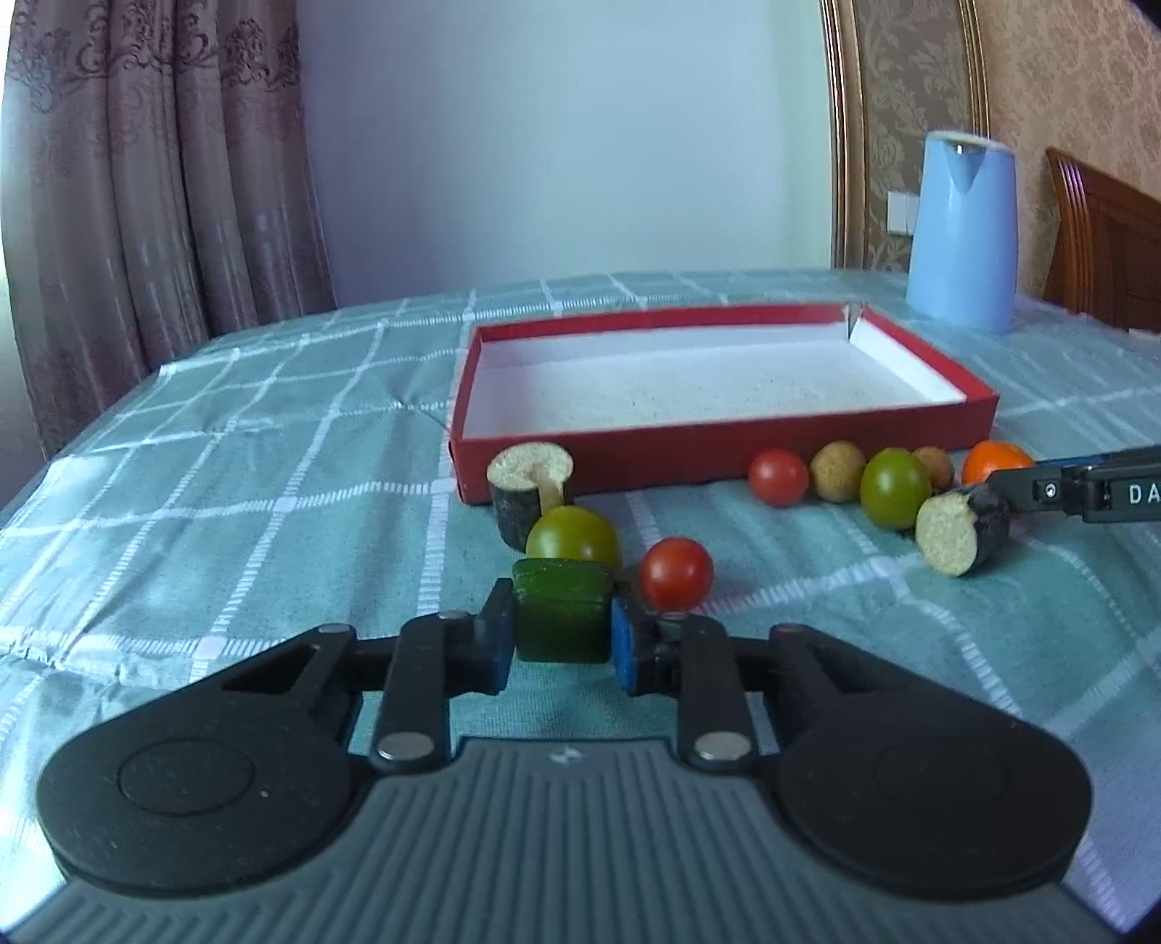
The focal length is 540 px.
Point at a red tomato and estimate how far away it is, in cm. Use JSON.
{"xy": [675, 571], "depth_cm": 17.7}
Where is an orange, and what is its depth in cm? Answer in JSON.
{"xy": [989, 454], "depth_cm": 19.5}
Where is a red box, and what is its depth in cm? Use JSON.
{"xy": [667, 394], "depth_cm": 33.7}
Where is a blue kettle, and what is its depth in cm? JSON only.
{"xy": [965, 250], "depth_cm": 45.4}
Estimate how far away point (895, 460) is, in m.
0.200
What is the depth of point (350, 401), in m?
0.366
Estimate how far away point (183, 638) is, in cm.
17.0
